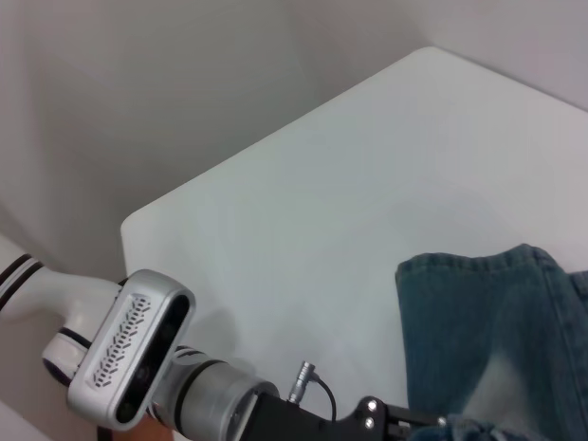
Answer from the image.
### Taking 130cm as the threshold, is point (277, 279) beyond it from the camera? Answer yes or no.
No

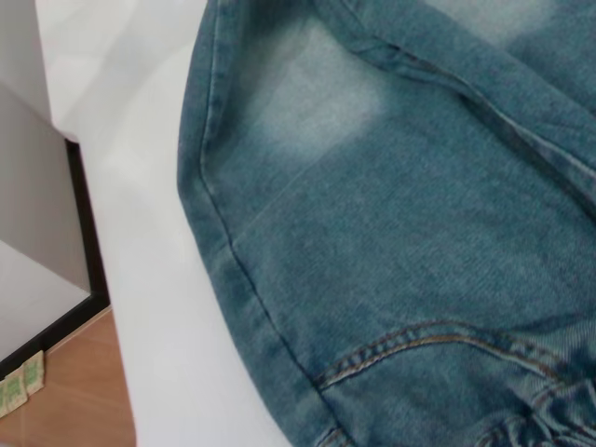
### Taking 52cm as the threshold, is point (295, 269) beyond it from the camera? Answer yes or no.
No

